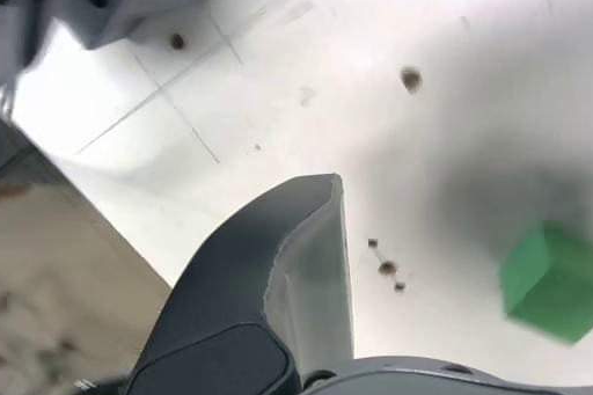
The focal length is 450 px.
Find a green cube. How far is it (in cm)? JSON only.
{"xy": [559, 283], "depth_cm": 21.5}
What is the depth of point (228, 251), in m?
0.093
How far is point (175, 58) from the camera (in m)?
0.235
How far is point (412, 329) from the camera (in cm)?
30.7
